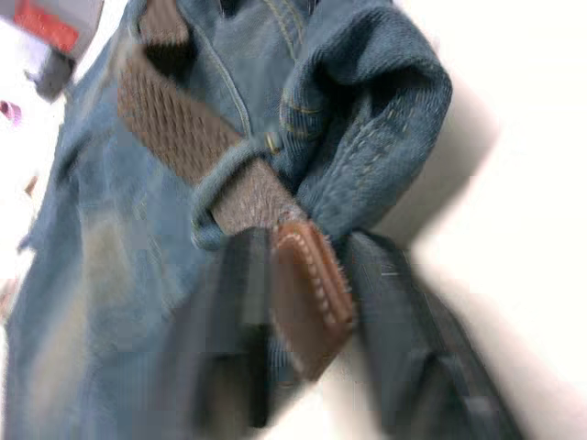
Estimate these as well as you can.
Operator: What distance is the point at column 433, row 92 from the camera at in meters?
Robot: 0.076 m
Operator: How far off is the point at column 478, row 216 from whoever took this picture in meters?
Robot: 0.087 m
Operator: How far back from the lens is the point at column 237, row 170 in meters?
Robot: 0.122 m
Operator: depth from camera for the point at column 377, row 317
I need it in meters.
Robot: 0.069 m
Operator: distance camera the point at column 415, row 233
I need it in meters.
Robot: 0.099 m
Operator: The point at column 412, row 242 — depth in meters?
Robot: 0.099 m
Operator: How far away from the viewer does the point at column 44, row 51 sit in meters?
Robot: 0.614 m
